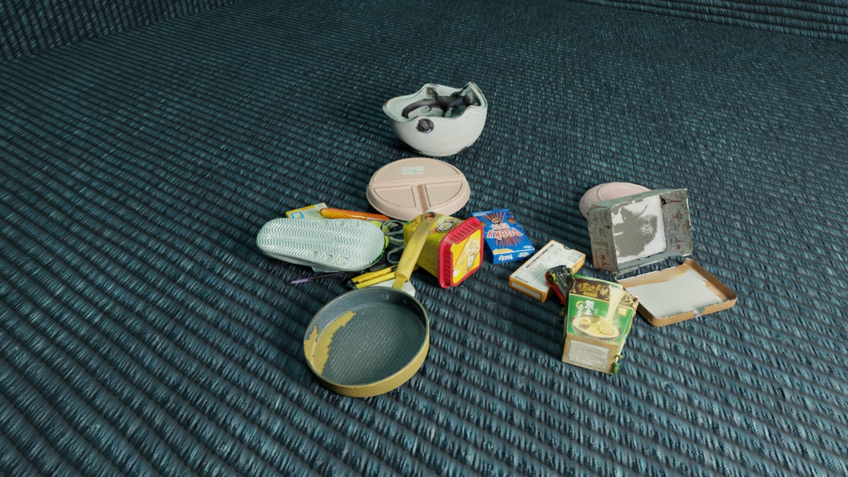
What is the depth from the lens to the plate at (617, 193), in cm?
131.3
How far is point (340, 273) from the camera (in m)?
1.131
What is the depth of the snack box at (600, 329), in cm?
94.8
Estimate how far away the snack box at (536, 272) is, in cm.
113.2
